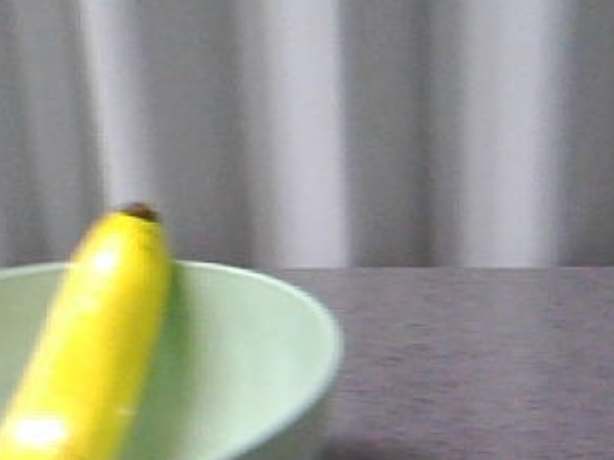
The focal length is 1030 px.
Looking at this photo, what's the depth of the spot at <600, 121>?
0.67 meters
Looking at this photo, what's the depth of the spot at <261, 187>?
0.73 meters
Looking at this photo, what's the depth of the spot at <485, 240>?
0.71 meters
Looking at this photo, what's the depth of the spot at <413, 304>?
0.64 meters
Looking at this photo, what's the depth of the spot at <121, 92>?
0.70 meters
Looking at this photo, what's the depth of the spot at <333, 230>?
0.71 meters
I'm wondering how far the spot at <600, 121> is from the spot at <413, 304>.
0.17 meters
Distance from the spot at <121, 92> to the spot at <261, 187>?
0.11 meters
